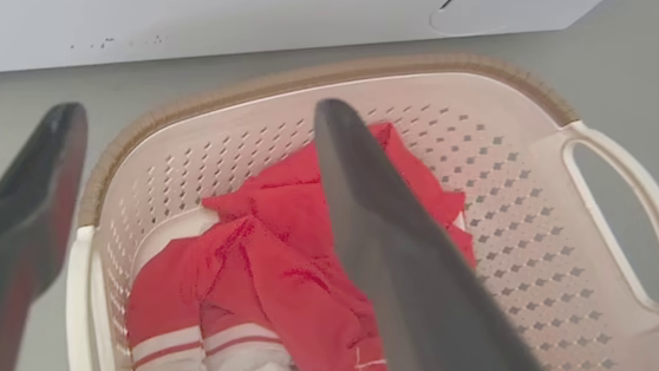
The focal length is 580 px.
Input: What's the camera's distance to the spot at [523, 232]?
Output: 439 millimetres
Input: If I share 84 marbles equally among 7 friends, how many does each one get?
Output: Each friend gets 12 marbles.
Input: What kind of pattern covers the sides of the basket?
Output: Rows of small holes
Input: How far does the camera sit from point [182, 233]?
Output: 412 millimetres
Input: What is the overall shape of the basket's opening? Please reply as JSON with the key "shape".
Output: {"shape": "rounded rectangle"}
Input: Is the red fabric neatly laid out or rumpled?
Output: The red fabric is rumpled and loosely heaped.
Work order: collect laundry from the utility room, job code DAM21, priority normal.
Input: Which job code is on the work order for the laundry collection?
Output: The job code on the work order is DAM21.
